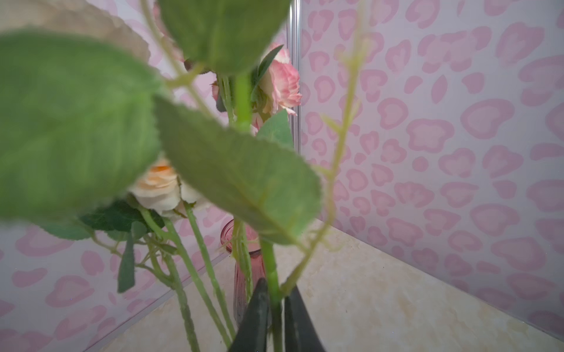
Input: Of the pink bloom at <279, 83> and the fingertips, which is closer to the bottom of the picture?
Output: the fingertips
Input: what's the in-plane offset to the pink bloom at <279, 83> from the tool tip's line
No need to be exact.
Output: 1 centimetre to the right / 8 centimetres up
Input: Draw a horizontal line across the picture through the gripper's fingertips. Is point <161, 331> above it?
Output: no
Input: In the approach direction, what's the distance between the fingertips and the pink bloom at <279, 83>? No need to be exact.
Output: about 9 centimetres
